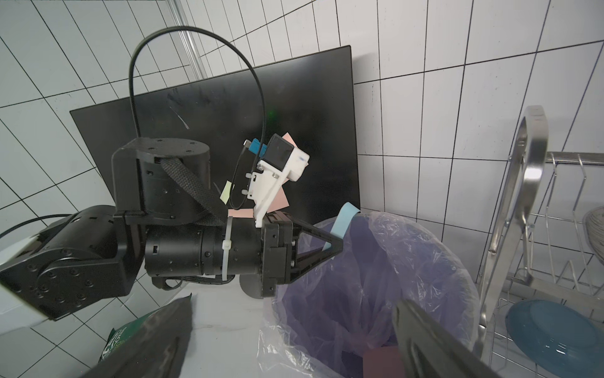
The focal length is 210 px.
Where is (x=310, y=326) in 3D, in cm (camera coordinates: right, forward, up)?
(1.4, 38.2, -23.1)

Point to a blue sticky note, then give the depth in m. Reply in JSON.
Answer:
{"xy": [343, 219], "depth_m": 0.232}

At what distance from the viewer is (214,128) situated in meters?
0.447

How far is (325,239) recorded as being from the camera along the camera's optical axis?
21.0 cm

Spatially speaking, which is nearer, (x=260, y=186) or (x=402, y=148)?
(x=260, y=186)

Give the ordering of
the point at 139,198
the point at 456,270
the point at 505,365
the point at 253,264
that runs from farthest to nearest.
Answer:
the point at 505,365
the point at 456,270
the point at 253,264
the point at 139,198

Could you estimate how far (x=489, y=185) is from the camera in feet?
1.417

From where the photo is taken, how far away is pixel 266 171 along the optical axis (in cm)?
20.2

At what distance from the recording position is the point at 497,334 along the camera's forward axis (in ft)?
1.338

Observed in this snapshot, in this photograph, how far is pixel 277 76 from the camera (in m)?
0.401

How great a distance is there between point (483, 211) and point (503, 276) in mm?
239

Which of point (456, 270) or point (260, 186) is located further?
point (456, 270)

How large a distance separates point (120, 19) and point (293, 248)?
0.778 m

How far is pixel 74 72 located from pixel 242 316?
0.724 metres

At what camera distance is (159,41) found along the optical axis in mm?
649

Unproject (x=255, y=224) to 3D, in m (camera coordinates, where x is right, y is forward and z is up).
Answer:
(-0.046, 0.207, -0.032)

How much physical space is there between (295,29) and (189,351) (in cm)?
78.2

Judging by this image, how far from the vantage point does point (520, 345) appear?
36.9 cm
